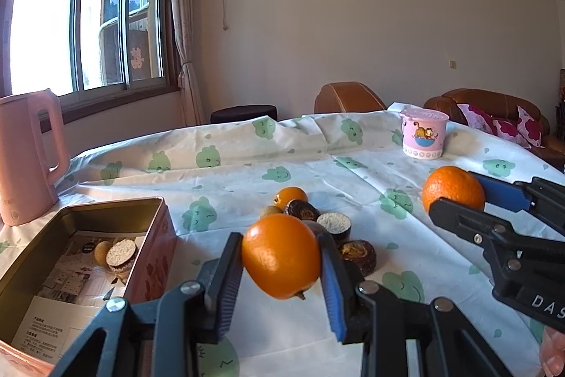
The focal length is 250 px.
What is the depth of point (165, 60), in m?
2.017
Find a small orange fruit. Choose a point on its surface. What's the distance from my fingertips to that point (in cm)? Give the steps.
Where the fingertips would meet: pixel (279, 241), depth ≈ 13.1 cm
Small orange fruit: pixel (281, 257), depth ≈ 9.7 cm
Ahead = object depth - fingertip depth = 9.7 - 13.1 = -3.4 cm
Right of the fingertips ≈ 0.1 cm
Down from the fingertips ≈ -0.2 cm
Total distance = √(ahead² + right² + down²) = √((-3.4)² + 0.1² + (-0.2)²) = 3.4 cm
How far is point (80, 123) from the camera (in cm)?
106.9
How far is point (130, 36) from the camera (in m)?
1.554
